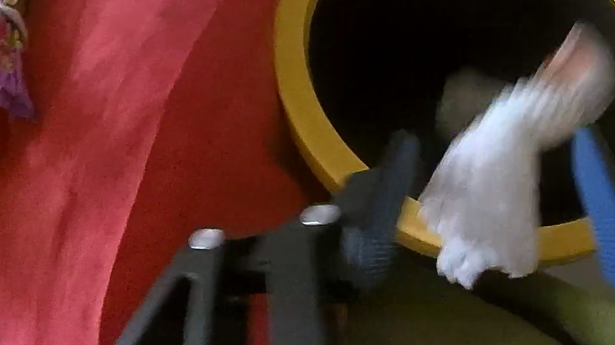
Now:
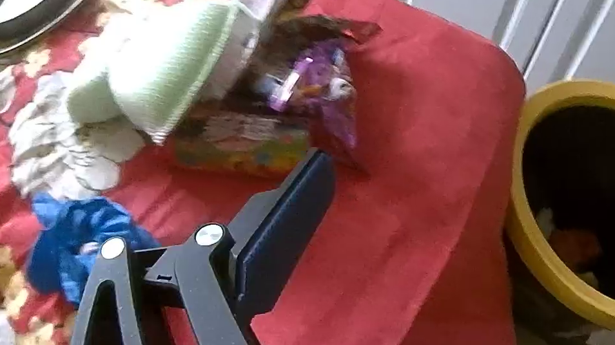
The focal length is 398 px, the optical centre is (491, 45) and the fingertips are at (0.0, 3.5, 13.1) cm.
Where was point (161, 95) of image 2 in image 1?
out of view
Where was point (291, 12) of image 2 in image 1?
out of view
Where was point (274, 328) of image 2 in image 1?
out of view
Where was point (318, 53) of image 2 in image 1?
out of view
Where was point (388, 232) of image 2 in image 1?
[56, 207]
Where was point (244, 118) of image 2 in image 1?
out of view
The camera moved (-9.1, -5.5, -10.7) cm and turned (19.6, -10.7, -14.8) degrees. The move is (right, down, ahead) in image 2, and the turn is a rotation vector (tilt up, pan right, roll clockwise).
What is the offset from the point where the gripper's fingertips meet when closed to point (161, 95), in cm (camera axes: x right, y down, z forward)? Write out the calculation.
Match in image 1: out of view, so can't triangulate
Estimated depth ~ 12.8 cm
Right of the camera ~ -14.4 cm
Down from the camera ~ 2.2 cm
From the fingertips = (right, down, depth) - fingertips = (-14.4, 2.2, 12.8) - (0.0, 3.5, 13.1) = (-14.4, -1.3, -0.3) cm
Would closing now pinch that exact spot? no
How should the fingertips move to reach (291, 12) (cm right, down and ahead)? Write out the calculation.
Match in image 1: out of view, so can't triangulate
Estimated depth ~ 23.6 cm
Right of the camera ~ -13.0 cm
Down from the camera ~ -2.2 cm
From the fingertips = (right, down, depth) - fingertips = (-13.0, -2.2, 23.6) - (0.0, 3.5, 13.1) = (-13.0, -5.7, 10.5) cm
Would closing now pinch that exact spot? no
